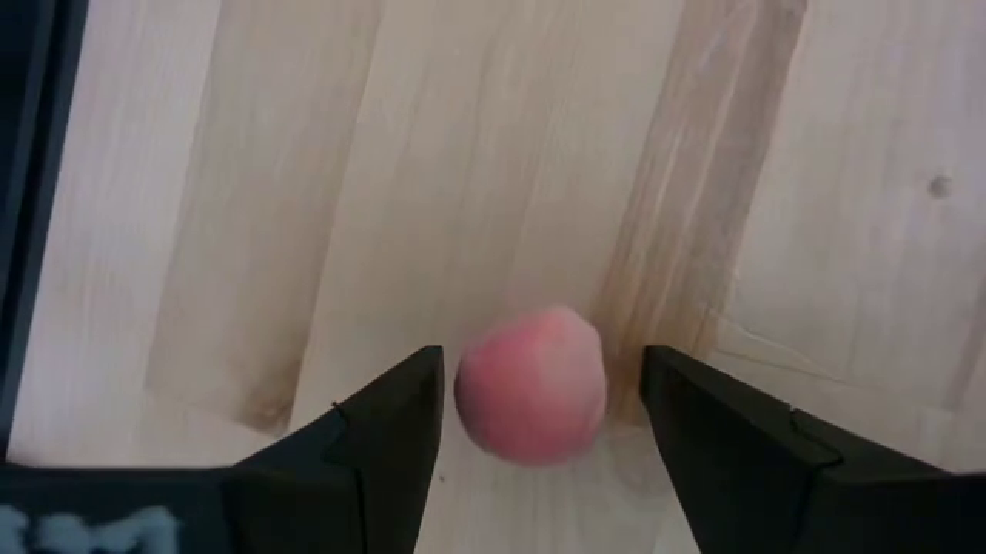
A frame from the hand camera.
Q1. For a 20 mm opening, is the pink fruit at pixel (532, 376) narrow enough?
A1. No.

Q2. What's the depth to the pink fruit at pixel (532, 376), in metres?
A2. 0.101 m.

